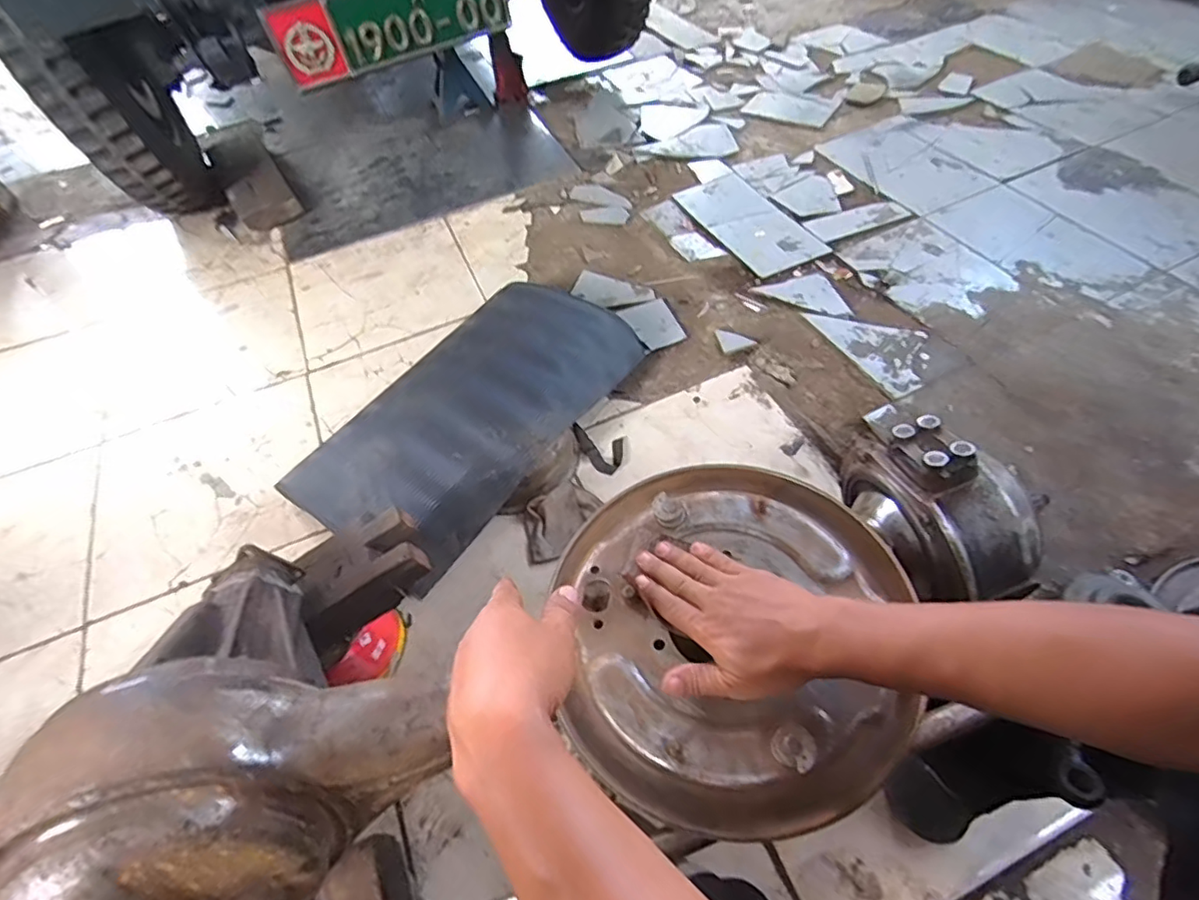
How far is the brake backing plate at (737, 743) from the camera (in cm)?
48.7
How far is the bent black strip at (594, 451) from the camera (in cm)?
101.4
